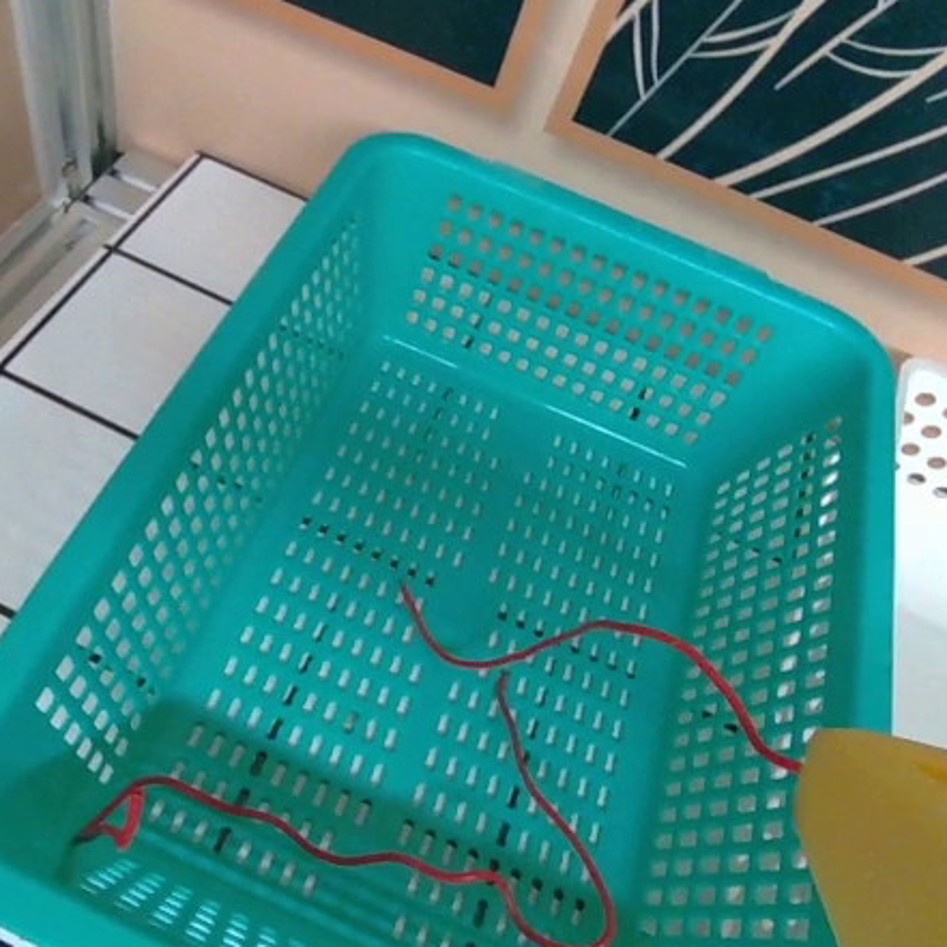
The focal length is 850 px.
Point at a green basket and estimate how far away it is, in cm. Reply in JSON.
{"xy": [394, 155], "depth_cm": 39.0}
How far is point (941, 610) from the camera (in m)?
0.432
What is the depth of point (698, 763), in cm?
33.7
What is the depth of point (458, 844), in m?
0.327
